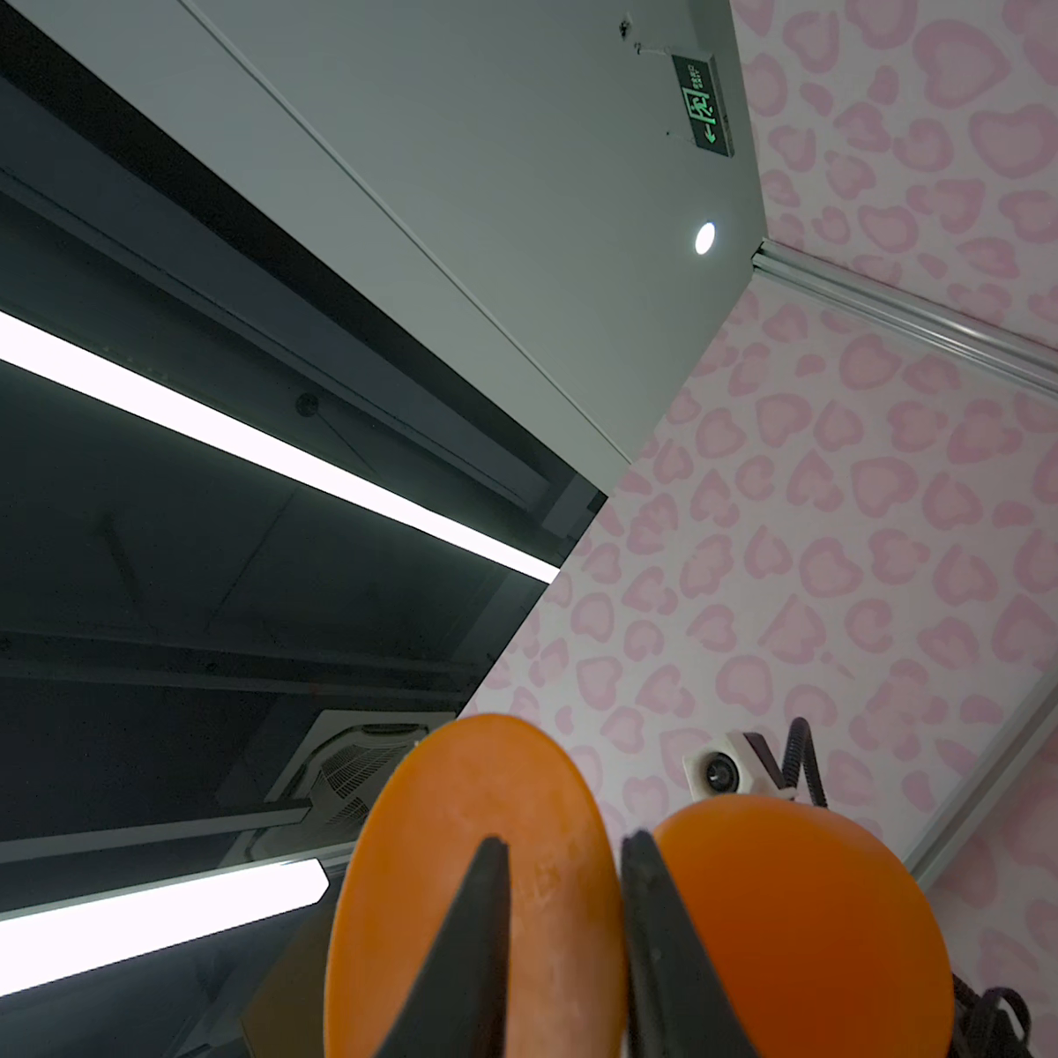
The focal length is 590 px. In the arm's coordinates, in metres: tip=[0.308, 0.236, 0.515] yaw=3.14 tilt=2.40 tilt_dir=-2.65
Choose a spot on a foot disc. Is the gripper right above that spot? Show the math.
Foot disc: pixel (432, 826)
Where the gripper would land: (551, 870)
Gap right in the picture: about -0.010 m
Gap up in the picture: about 0.008 m
Picture right, in the arm's axes = (cos(yaw), sin(yaw)) = (cos(3.14), sin(3.14)) = (-1.000, 0.002)
Picture up, in the arm's axes = (-sin(yaw), cos(yaw)) = (-0.002, -1.000)
Move = gap right * picture right + gap up * picture up = -0.010 * (-1.000, 0.002) + 0.008 * (-0.002, -1.000) = (0.010, -0.008) m
New position = tip + move = (0.308, 0.236) + (0.010, -0.008) = (0.318, 0.228) m
Length of the move = sqrt(0.010^2 + (-0.008)^2) = 0.013 m
Lined up (within 0.02 m)? 0.013 < 0.02, so yes
